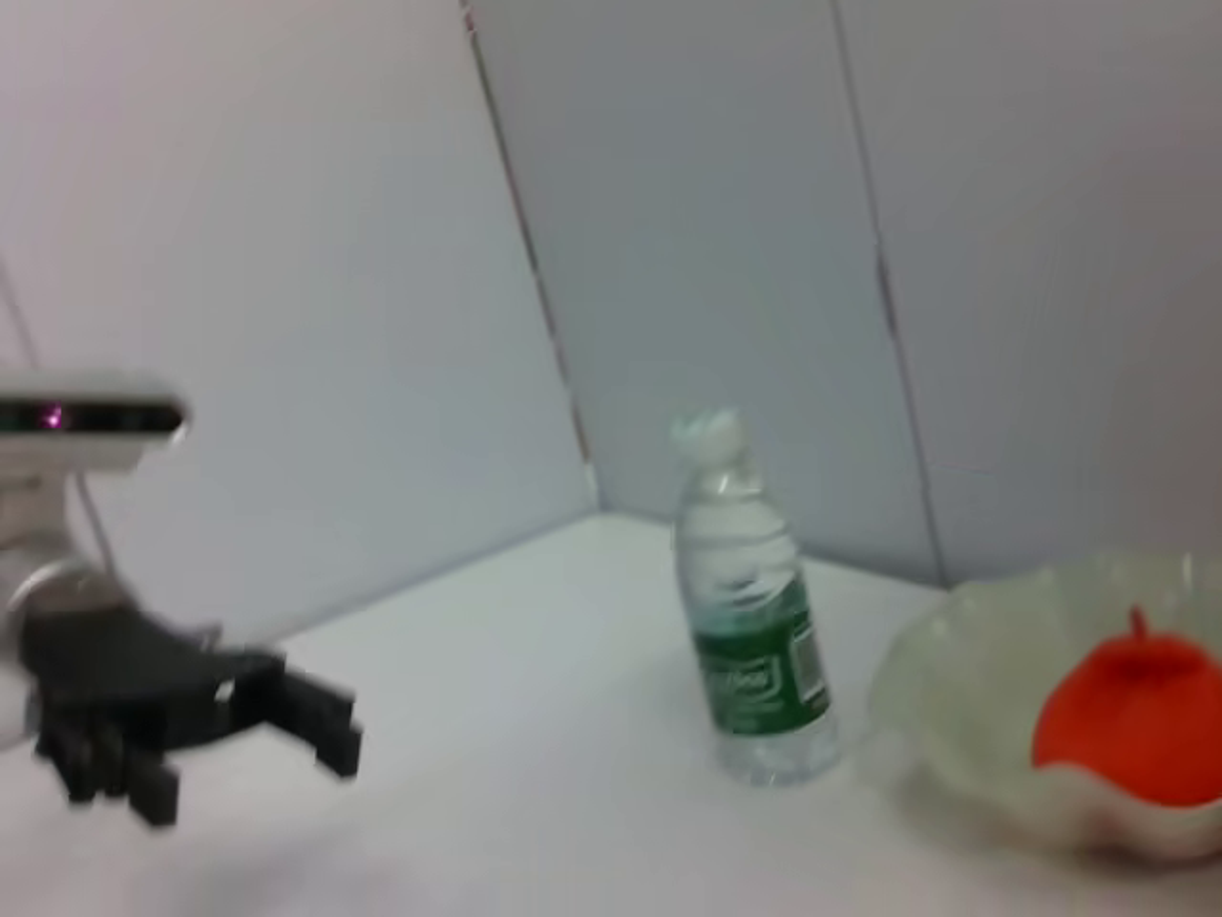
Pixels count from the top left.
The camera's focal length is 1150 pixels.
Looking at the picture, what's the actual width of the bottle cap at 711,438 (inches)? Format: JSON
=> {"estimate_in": 1.2}
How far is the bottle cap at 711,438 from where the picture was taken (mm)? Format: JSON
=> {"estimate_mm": 506}
